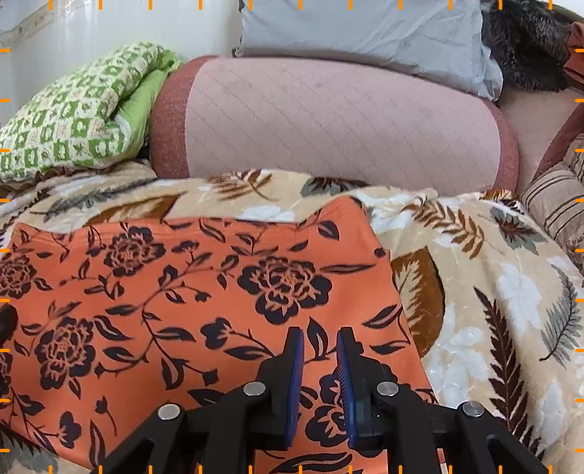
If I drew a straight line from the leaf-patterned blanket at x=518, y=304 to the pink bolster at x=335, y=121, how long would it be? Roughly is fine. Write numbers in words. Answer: fifteen inches
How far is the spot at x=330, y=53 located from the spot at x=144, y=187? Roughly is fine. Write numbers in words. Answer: seventeen inches
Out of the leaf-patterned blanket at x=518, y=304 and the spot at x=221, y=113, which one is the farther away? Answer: the spot at x=221, y=113
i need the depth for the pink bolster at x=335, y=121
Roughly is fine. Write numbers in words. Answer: eighteen inches
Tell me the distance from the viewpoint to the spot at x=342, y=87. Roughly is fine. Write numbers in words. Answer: eighteen inches
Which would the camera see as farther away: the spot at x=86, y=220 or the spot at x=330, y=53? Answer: the spot at x=330, y=53
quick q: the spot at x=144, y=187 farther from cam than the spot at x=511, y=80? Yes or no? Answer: no
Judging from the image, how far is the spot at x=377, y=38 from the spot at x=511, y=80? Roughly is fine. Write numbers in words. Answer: sixteen inches
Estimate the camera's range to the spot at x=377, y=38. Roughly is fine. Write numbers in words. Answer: eighteen inches
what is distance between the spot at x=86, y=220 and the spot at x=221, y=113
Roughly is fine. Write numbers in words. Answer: eleven inches
